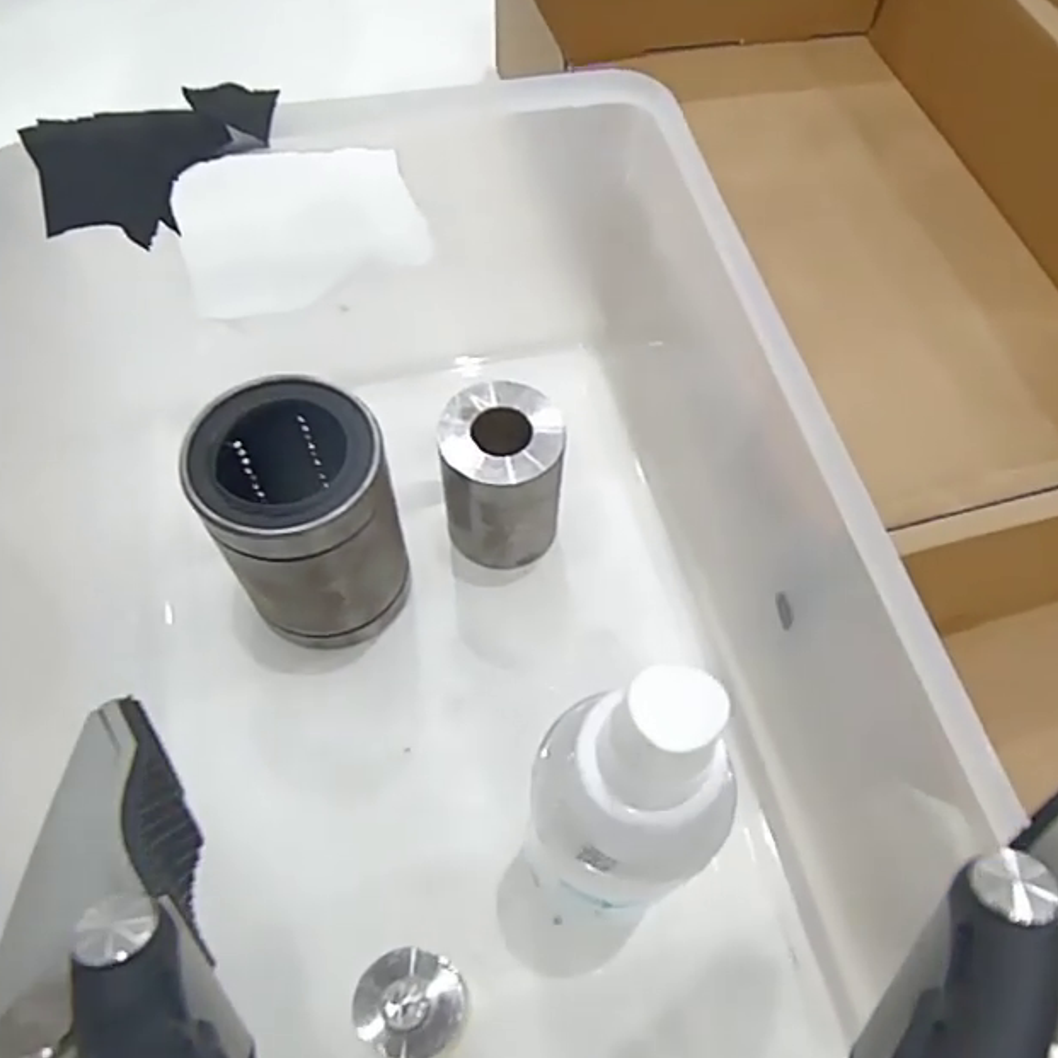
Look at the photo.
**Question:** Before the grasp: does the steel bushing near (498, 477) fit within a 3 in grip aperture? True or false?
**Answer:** True

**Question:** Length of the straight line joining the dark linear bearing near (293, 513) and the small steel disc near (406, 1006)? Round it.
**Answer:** Approximately 5 in

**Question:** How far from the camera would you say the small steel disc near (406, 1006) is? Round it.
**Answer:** Approximately 9 in

